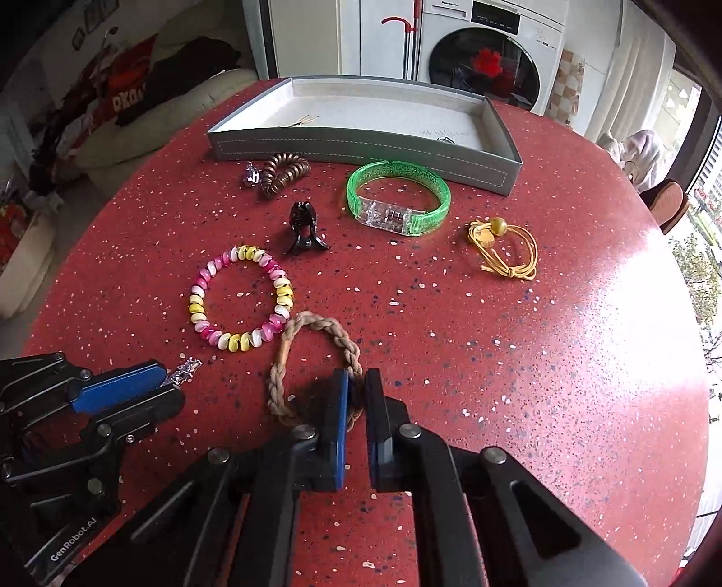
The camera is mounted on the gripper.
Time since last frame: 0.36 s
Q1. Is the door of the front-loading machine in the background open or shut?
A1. The round door of the machine is shut.

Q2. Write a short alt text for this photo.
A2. A black gripper reaches for a braided band among bracelets and hair accessories on a red speckled table.

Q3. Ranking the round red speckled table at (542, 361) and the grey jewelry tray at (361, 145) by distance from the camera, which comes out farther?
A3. the grey jewelry tray

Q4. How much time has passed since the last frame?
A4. 0.36 s

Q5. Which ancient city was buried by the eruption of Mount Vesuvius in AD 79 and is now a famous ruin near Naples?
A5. The city was Pompeii.

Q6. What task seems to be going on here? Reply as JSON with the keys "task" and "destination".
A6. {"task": "picking up bracelets and hair accessories", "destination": "probably the shallow grey tray"}

